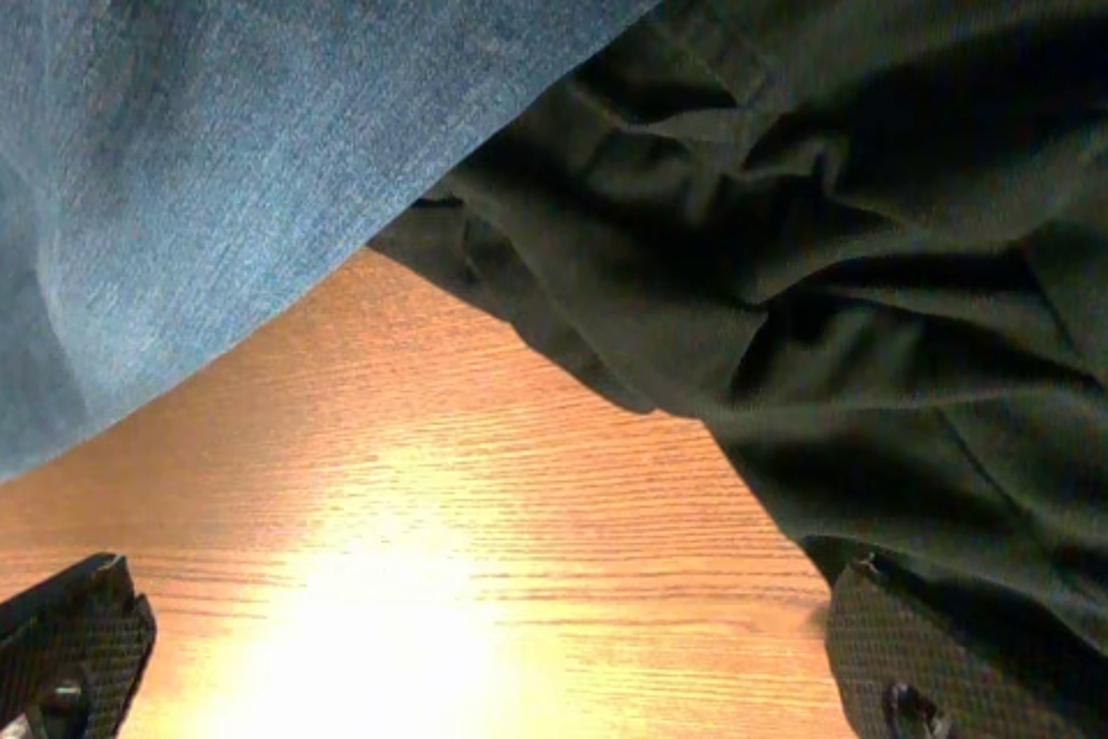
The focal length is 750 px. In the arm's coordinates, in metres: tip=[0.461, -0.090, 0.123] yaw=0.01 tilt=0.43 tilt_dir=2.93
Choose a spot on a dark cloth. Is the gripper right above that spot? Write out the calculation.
Dark cloth: at (843, 222)
Spot straight below the gripper: (651, 349)
Error right in the image ≈ 0.036 m
Error up in the image ≈ 0.033 m
Image right, in the arm's axes = (cos(yaw), sin(yaw)) = (cos(0.01), sin(0.01)) = (1.000, 0.010)
Image up, in the arm's axes = (-sin(yaw), cos(yaw)) = (-0.010, 1.000)
Move = error right * image right + error up * image up = 0.036 * (1.000, 0.010) + 0.033 * (-0.010, 1.000) = (0.036, 0.033) m
New position = tip + move = (0.461, -0.090) + (0.036, 0.033) = (0.497, -0.057) m
Distance to move = sqrt(0.036^2 + 0.033^2) = 0.049 m
Lined up (within 0.02 m)? 0.049 >= 0.02, so no
